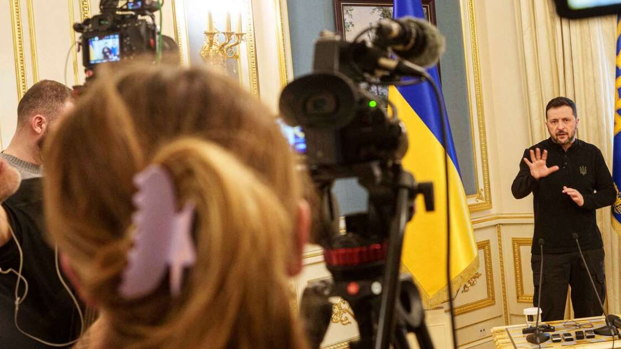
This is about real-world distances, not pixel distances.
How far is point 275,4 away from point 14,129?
5.24 feet

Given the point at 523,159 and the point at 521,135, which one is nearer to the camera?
the point at 523,159

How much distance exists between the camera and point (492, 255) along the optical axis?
574 centimetres

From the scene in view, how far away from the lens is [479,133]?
5762 mm

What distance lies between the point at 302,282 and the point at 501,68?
204 cm

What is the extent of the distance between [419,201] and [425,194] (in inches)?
116

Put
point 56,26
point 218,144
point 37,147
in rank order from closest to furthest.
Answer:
1. point 218,144
2. point 37,147
3. point 56,26

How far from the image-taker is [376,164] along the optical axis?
140 centimetres

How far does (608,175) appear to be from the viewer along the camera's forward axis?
447cm

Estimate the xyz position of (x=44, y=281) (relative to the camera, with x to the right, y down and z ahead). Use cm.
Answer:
(-55, 22, 185)

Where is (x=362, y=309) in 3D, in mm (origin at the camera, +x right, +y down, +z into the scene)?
(91, 232, 1472)

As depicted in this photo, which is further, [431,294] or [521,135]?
[521,135]

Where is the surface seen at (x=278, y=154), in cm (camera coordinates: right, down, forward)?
(-3, -2, 85)

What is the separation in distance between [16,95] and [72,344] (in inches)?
98.1

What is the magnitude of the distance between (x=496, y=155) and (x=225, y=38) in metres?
2.20

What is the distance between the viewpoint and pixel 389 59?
57.3 inches

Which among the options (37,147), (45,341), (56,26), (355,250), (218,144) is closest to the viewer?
(218,144)

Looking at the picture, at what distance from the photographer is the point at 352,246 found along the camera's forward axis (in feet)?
4.85

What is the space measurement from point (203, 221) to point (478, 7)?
5.31 m

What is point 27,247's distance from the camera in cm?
187

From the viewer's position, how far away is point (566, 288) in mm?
4473

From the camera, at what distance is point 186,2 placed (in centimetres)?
450

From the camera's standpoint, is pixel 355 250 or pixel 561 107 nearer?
pixel 355 250
